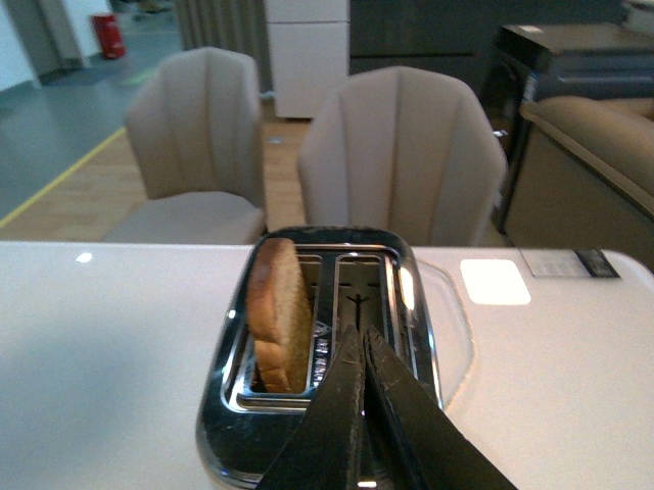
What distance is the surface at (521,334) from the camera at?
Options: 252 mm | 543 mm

543 mm

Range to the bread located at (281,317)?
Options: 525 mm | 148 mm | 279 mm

279 mm

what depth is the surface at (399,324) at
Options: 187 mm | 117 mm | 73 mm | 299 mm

299 mm

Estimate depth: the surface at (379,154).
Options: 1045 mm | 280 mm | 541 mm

1045 mm

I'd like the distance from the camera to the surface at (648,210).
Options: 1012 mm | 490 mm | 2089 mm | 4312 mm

1012 mm

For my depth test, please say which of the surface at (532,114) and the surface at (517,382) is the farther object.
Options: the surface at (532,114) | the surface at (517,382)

the surface at (532,114)

